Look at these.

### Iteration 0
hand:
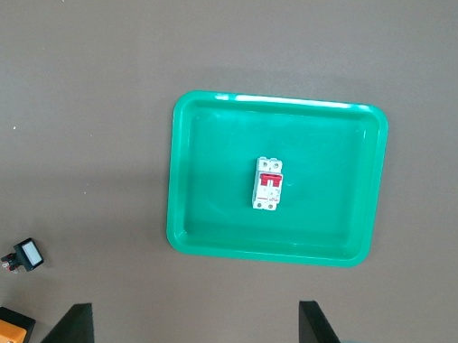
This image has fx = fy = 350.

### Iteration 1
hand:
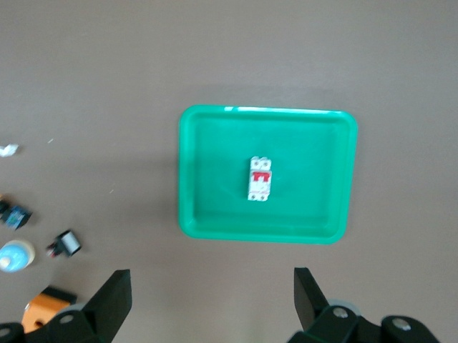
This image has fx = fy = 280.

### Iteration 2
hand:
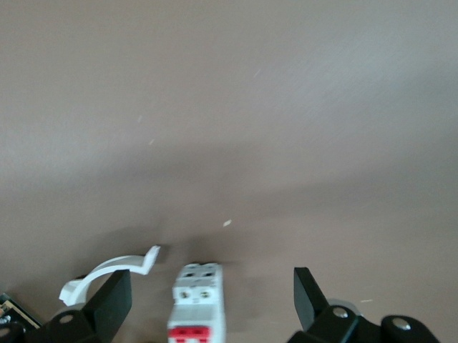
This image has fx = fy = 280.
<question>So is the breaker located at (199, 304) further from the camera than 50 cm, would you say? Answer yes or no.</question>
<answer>no</answer>
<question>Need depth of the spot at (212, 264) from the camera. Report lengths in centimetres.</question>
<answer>26.7 cm</answer>
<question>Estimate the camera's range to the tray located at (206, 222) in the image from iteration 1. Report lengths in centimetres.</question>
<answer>57.8 cm</answer>
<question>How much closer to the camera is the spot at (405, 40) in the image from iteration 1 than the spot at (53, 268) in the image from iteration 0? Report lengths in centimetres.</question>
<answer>10.1 cm</answer>
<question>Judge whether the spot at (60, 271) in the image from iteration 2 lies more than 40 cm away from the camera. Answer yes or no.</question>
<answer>no</answer>
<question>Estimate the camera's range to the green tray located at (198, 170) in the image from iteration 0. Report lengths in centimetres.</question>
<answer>58.2 cm</answer>
